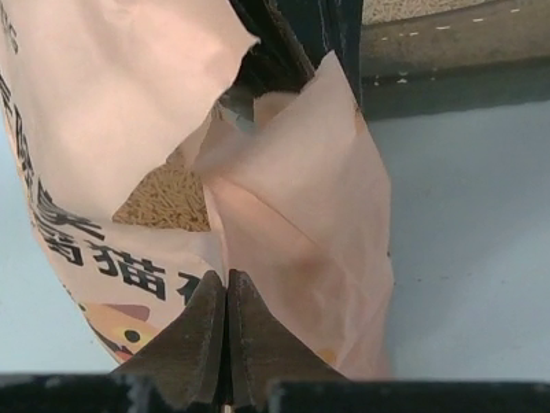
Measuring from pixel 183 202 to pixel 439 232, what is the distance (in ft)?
0.750

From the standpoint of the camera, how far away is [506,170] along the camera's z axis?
361 millimetres

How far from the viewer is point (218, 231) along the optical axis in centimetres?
15.4

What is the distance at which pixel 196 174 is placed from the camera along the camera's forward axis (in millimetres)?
157

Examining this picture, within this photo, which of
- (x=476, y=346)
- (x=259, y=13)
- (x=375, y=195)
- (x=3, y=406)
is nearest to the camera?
(x=3, y=406)

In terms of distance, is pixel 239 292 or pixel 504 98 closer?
pixel 239 292

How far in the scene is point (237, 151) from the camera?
0.521 ft

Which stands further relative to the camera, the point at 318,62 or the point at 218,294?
the point at 318,62

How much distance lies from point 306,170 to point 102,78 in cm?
7.1

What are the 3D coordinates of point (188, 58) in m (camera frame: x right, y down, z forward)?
(-0.016, -0.028, 0.101)

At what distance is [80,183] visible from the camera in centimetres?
13.1

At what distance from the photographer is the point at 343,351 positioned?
0.198 metres

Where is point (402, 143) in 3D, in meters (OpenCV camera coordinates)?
(0.087, -0.043, 0.379)

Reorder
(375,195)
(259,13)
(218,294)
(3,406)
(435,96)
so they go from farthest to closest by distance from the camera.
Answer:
(435,96), (375,195), (259,13), (218,294), (3,406)

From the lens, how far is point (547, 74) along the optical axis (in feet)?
1.064

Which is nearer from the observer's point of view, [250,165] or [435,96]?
[250,165]

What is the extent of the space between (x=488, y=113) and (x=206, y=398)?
0.361 meters

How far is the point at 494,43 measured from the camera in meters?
0.312

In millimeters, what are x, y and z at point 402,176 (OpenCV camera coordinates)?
(85, -20, 368)

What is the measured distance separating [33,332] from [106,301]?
0.197 meters

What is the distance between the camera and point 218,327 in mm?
102

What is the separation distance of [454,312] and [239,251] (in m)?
0.211

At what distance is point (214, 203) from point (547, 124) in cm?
30.0
